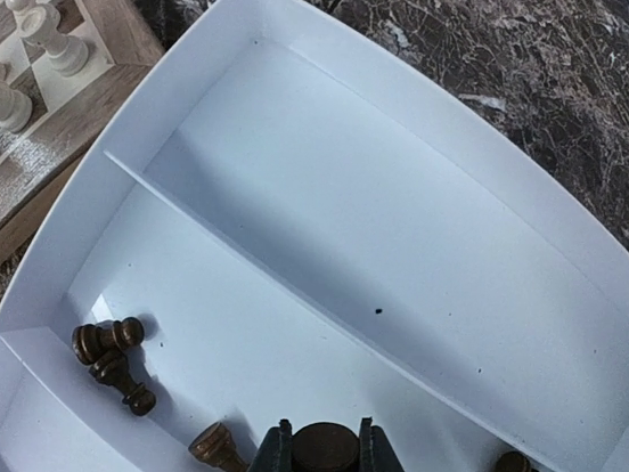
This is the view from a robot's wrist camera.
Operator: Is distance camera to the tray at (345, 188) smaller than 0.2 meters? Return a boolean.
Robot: True
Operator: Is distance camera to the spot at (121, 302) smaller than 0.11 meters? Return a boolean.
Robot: False
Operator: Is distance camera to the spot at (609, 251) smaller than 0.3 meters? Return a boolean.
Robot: True
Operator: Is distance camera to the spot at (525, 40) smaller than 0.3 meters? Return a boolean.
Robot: True
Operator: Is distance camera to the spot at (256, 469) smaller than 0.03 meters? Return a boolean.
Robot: False
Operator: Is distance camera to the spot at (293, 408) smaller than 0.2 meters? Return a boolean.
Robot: True
